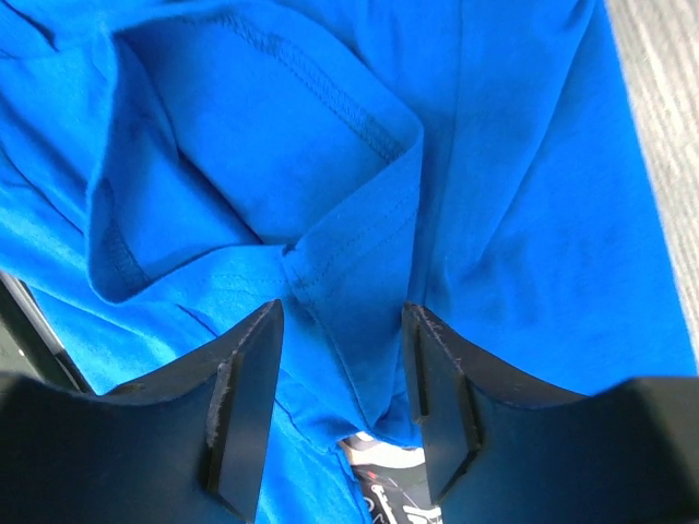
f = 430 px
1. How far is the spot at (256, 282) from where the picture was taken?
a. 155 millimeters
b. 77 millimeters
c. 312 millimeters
a. 155 millimeters
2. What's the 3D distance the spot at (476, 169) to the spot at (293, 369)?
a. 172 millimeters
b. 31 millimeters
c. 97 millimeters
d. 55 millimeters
c. 97 millimeters
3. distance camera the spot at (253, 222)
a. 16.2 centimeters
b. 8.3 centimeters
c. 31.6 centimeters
a. 16.2 centimeters
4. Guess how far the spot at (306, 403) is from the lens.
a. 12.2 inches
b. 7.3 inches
b. 7.3 inches
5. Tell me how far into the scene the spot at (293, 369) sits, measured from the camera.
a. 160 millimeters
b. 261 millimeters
a. 160 millimeters
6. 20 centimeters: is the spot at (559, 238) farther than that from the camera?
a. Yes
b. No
b. No
